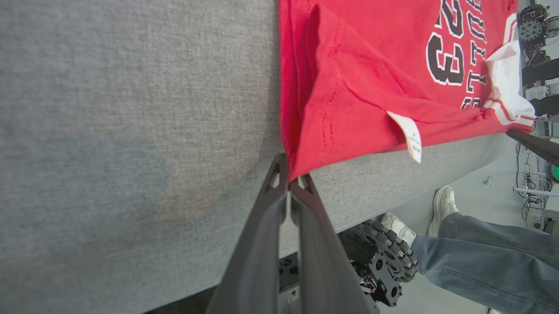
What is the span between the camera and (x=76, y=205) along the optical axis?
0.233ft

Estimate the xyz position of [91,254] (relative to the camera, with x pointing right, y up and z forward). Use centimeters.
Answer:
(-6.9, -3.9, 7.6)

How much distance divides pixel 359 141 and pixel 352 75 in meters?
0.039

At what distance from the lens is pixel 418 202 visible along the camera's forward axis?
80.0 centimetres

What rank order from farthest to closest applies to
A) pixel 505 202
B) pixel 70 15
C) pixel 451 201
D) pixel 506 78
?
pixel 505 202 → pixel 451 201 → pixel 506 78 → pixel 70 15

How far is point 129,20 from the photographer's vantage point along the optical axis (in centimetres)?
7.1

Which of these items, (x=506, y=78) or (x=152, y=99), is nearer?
(x=152, y=99)

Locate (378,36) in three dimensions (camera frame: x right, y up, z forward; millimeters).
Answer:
(66, 75, 138)

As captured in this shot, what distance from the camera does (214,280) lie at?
0.352 ft

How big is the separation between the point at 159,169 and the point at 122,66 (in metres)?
0.039

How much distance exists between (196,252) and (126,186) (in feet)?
0.144

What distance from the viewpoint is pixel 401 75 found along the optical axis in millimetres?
146

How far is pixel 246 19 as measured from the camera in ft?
0.302

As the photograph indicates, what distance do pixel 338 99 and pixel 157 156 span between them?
0.298 ft

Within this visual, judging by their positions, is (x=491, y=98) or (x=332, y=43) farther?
(x=491, y=98)

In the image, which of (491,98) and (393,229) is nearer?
(491,98)

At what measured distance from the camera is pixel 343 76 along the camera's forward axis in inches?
4.62

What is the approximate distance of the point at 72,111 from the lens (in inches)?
2.62

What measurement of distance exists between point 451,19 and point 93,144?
28.1 centimetres

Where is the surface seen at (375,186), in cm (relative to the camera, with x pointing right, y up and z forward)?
(7.5, -2.8, 16.4)

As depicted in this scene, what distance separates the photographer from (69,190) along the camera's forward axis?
0.069m

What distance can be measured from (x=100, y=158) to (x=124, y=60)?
0.116ft

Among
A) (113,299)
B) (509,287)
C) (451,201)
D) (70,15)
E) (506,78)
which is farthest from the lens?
(451,201)
